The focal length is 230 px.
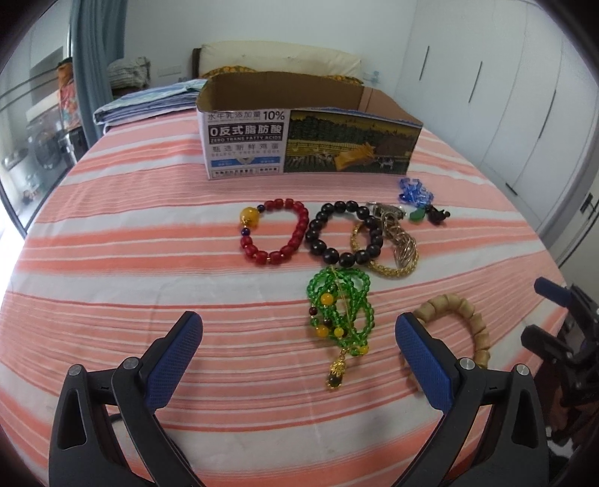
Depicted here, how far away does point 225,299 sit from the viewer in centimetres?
14.9

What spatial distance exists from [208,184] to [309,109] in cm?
13.3

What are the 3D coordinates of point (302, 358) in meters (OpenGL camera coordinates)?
(0.003, -0.067, -0.129)

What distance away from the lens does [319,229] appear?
198mm

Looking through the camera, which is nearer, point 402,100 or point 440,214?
point 440,214

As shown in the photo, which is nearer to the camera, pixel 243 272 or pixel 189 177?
pixel 243 272

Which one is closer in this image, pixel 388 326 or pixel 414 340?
pixel 414 340

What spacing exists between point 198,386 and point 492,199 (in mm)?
537

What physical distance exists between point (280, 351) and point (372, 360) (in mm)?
59

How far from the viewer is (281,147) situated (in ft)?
0.765

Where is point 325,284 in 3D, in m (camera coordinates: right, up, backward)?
(0.019, -0.024, -0.154)

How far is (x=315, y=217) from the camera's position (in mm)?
210

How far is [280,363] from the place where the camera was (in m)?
0.126

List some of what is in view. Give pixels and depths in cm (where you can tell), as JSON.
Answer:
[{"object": "red bead bracelet", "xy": [275, 232]}, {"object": "gold chain bracelet", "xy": [393, 255]}, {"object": "bed", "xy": [149, 262], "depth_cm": 15.8}, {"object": "wooden bead bracelet", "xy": [462, 320]}, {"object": "black bead bracelet", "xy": [343, 233]}, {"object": "open cardboard box", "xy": [310, 142], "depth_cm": 23.6}]

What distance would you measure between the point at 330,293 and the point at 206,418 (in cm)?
11.0

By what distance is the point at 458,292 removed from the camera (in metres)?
0.177

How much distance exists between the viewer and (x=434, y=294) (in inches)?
6.75

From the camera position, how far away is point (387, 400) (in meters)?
0.113
